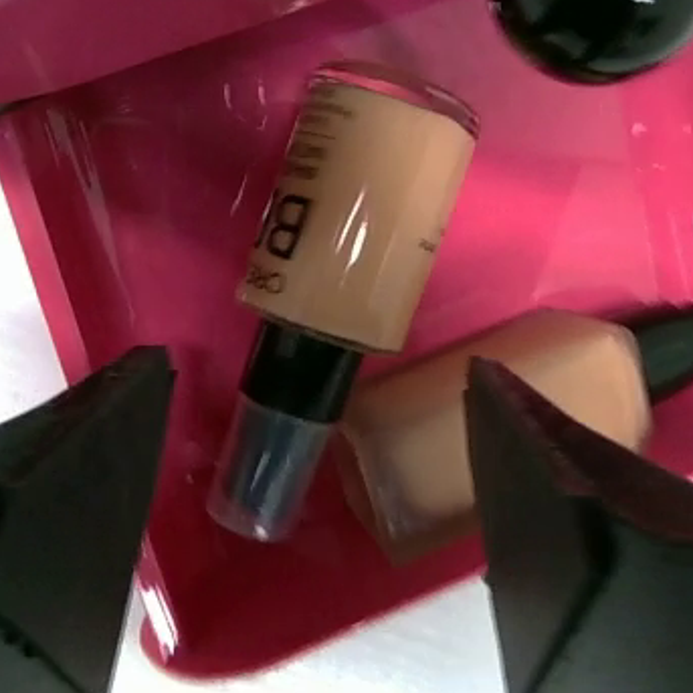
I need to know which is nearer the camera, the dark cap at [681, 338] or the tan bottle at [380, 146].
The tan bottle

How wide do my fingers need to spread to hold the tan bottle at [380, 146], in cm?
3.4 centimetres

